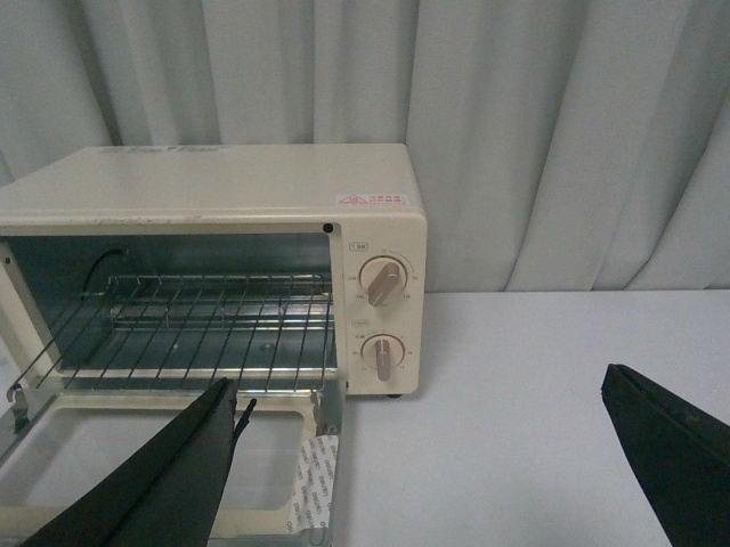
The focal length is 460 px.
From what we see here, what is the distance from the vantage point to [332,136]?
48.8 centimetres

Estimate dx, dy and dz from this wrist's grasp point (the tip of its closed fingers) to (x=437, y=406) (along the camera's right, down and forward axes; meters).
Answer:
(0.061, 0.101, 0.341)

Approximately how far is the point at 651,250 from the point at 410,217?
0.407m

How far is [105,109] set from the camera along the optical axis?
0.487 metres

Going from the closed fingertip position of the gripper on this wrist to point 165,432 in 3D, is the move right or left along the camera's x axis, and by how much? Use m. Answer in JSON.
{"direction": "left", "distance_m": 0.043}

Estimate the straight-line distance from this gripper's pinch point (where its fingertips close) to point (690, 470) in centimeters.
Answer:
5.4

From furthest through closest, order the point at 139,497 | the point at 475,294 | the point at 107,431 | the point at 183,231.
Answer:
the point at 475,294 > the point at 107,431 > the point at 183,231 > the point at 139,497

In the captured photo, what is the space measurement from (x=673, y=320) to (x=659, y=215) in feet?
0.436

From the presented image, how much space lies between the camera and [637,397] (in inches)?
3.48

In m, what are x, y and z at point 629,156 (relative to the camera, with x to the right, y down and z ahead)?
(0.275, -0.128, 0.471)

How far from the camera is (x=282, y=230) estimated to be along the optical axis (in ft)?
1.080

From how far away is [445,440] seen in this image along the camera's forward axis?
406 mm

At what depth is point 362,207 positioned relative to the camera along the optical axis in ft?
1.092

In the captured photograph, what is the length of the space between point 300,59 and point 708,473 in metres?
0.467

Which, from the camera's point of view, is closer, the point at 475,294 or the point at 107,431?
the point at 107,431

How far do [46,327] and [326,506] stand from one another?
0.286 metres

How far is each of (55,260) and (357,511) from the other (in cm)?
34.2

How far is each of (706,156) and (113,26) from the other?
61.9cm

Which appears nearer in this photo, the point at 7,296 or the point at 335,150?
the point at 7,296

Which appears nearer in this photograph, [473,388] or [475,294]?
[473,388]

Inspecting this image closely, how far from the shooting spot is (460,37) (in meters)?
0.425

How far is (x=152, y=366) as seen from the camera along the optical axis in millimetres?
440

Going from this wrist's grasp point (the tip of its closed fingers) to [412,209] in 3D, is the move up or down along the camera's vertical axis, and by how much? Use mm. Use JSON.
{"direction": "up", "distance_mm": 73}

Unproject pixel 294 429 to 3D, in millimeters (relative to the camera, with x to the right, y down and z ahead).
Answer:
(-66, 138, 417)

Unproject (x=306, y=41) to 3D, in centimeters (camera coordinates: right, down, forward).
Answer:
(-5.8, -23.2, 44.1)

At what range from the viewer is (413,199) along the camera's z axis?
346 millimetres

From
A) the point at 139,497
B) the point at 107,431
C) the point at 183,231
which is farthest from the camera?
the point at 107,431
